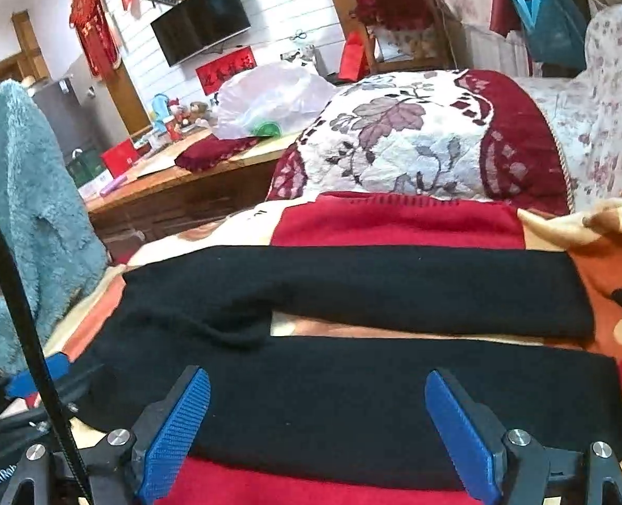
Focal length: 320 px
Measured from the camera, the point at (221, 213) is 0.98 m away.
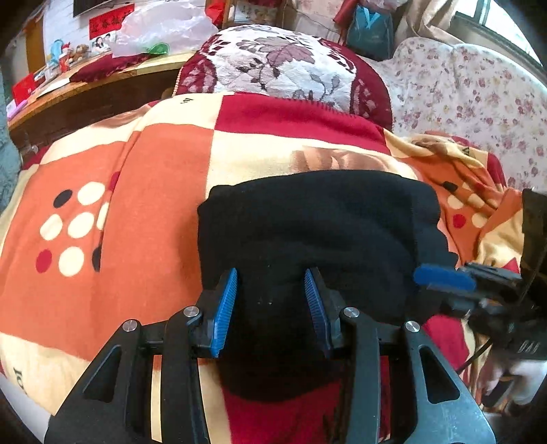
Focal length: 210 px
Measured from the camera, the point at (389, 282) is 0.12 m away.
